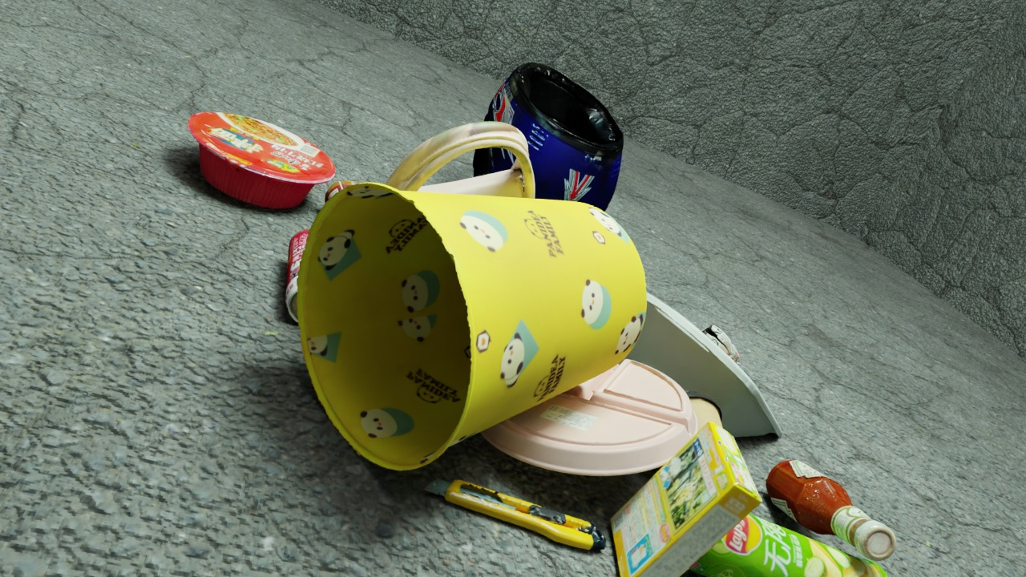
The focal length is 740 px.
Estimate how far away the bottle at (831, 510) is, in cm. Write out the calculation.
Endpoints: (768, 473), (894, 549)
Real span ≈ 15.3 cm
Span in pixels = √((894 - 768)² + (549 - 473)²) = 147 px
Distance = focal length · real span / span in pixels = 740 · 15.3 / 147 = 77.0 cm
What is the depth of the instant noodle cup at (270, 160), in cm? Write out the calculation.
Endpoints: (187, 124), (334, 173)
Real span ≈ 20.7 cm
Span in pixels = √((334 - 187)² + (173 - 124)²) = 155 px
Distance = focal length · real span / span in pixels = 740 · 20.7 / 155 = 98.8 cm
